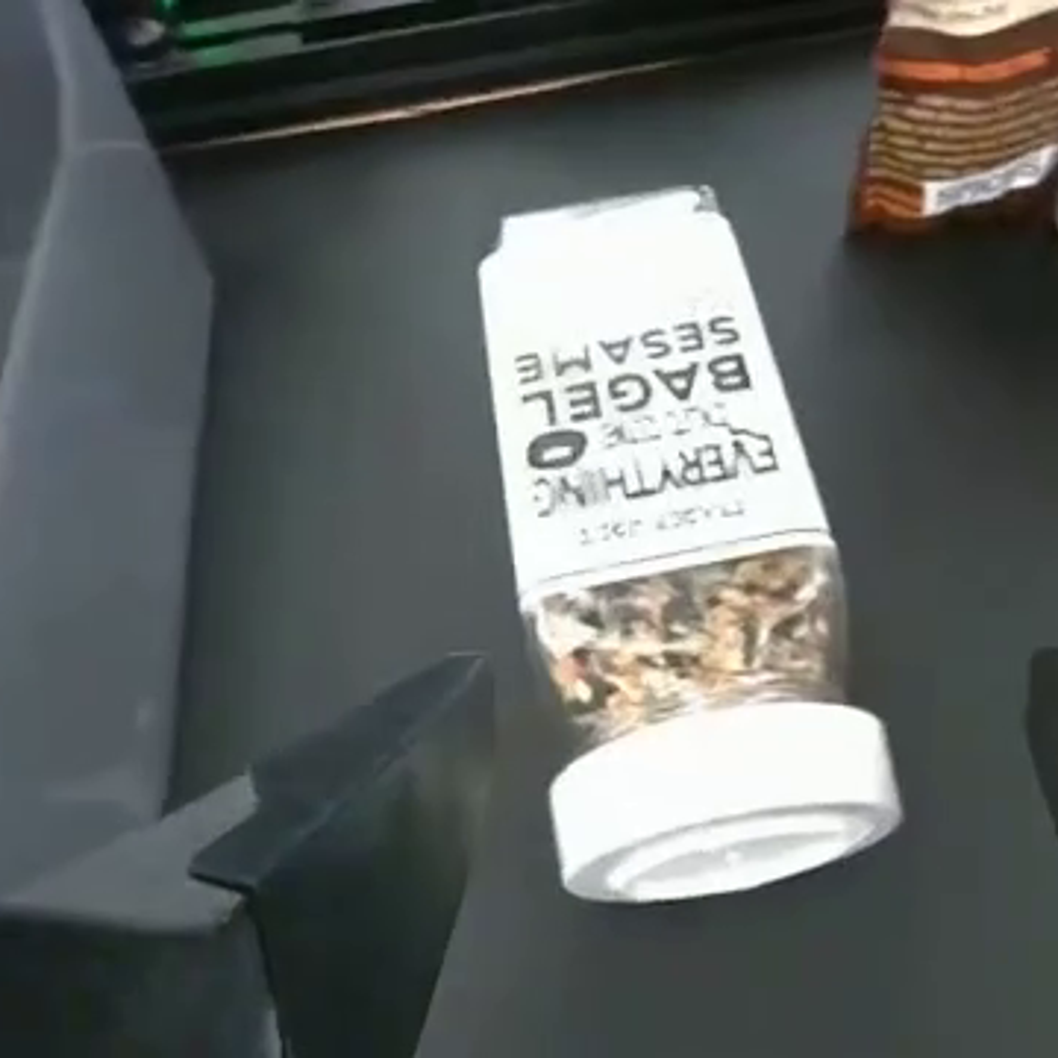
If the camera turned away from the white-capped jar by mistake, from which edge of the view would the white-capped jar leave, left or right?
right
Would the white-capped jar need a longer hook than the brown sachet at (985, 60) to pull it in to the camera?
no
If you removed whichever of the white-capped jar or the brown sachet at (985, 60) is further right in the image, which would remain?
the white-capped jar
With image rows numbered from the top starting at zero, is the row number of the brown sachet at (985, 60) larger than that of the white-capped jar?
no
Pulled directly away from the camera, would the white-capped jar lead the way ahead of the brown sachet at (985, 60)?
no
